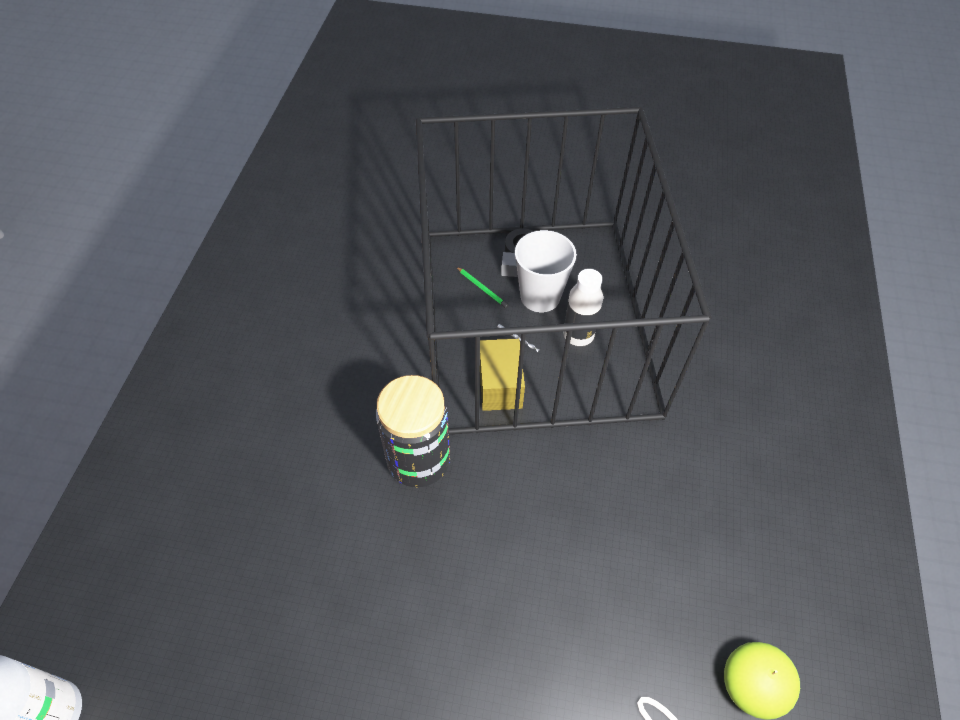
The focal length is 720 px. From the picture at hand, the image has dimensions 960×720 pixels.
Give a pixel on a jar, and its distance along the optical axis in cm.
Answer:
[414,430], 75.9 cm

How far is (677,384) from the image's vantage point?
0.857 meters

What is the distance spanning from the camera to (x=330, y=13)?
4.729 feet

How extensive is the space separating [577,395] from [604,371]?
136 mm

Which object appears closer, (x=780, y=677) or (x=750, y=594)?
(x=780, y=677)

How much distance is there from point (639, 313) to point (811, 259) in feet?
0.975

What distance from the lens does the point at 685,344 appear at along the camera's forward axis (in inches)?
39.17

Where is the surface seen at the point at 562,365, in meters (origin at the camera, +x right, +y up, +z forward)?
(0.092, -0.006, 0.800)

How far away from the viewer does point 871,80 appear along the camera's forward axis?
7.901ft

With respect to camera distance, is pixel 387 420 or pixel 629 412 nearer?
pixel 387 420

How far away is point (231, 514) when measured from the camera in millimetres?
854

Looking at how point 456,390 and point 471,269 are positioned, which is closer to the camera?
point 456,390

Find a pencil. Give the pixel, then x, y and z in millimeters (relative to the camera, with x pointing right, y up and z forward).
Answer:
[483, 288], at (5, 104, 1041)

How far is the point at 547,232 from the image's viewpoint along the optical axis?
98.4cm

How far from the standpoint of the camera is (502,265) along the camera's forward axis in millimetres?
1043

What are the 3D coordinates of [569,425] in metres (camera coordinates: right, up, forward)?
(0.115, -0.084, 0.917)

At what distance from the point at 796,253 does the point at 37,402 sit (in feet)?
5.475

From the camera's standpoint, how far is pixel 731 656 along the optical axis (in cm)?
73.1

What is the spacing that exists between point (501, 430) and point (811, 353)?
44.7cm
